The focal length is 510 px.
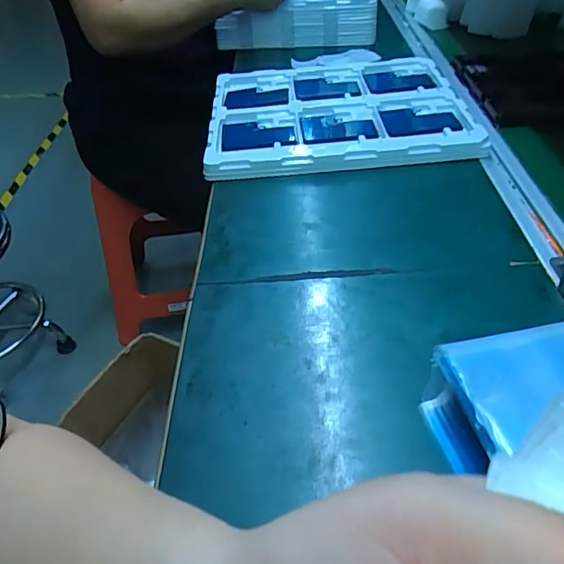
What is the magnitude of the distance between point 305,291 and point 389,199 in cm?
17.0

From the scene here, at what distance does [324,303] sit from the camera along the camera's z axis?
1.347 ft

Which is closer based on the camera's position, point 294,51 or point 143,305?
point 294,51

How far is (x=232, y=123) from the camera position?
0.652 metres

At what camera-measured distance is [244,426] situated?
1.104 feet

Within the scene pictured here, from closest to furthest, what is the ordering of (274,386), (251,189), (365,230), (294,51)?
(274,386)
(365,230)
(251,189)
(294,51)

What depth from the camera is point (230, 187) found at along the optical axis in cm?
56.1

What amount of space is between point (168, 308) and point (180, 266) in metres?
0.292

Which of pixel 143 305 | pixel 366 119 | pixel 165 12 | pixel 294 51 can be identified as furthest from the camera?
pixel 143 305

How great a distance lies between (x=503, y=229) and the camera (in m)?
0.467

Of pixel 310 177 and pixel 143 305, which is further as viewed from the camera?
pixel 143 305

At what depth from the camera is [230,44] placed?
2.975 feet

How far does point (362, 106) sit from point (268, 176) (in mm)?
178

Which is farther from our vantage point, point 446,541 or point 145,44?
point 145,44

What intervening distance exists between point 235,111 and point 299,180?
16.0 cm

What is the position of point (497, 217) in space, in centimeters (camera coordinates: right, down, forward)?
(20.3, -6.1, 48.0)

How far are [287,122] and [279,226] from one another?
0.688ft

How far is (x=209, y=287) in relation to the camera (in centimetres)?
43.7

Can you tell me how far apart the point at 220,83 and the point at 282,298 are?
43.8 cm

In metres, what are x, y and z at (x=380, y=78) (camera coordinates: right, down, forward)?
(0.141, -0.293, 0.734)

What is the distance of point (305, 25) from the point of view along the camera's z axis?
2.823 ft

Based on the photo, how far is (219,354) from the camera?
1.255ft

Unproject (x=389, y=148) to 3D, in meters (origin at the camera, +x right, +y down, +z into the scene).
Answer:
(0.120, -0.150, 0.569)
